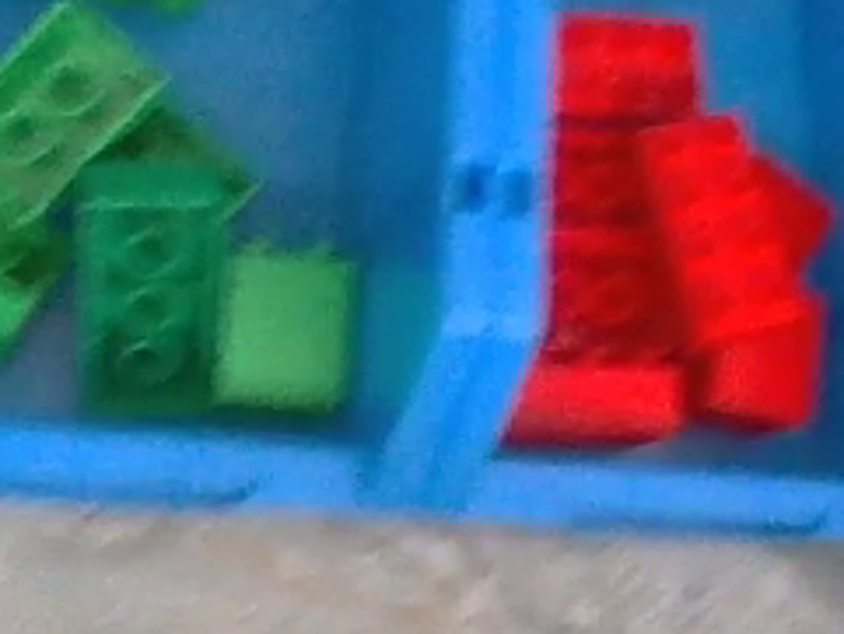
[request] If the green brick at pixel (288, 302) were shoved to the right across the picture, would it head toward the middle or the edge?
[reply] the middle
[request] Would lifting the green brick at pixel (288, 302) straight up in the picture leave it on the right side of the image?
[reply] no
